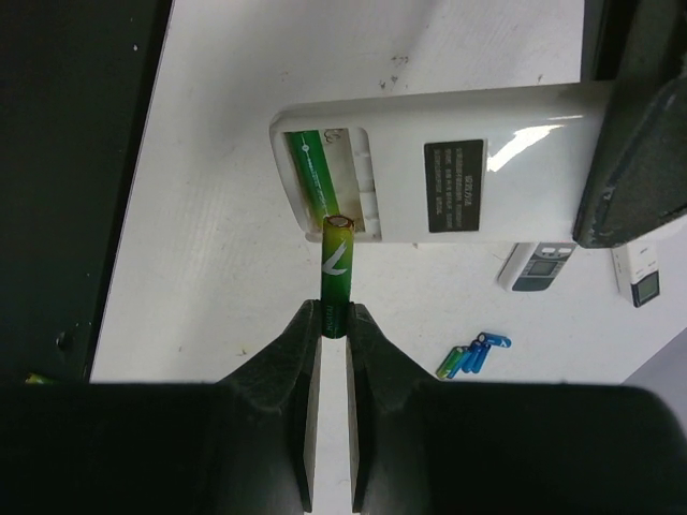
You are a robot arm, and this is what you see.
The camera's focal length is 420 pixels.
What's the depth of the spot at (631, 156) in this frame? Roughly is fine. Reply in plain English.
The z-distance from the camera to the spot at (631, 156) is 0.10m.
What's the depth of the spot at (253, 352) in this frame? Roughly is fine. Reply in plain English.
The z-distance from the camera to the spot at (253, 352) is 0.35m.
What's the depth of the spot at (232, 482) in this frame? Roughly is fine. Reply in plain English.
The z-distance from the camera to the spot at (232, 482) is 0.04m.
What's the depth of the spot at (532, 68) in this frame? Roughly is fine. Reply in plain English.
The z-distance from the camera to the spot at (532, 68) is 0.26m.
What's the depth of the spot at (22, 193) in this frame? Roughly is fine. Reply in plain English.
The z-distance from the camera to the spot at (22, 193) is 0.22m.
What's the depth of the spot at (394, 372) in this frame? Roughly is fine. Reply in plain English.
The z-distance from the camera to the spot at (394, 372) is 0.08m.
